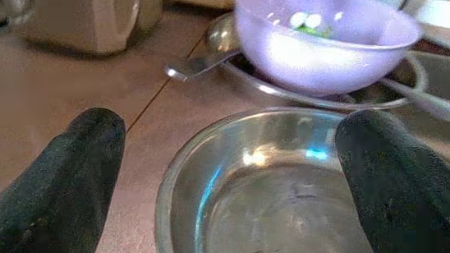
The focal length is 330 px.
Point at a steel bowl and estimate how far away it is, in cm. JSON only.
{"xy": [373, 37], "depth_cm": 28.1}
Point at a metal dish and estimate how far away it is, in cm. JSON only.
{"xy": [258, 228], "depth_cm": 16.6}
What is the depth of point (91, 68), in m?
0.279
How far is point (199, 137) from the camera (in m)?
0.170
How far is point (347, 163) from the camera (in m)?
0.094
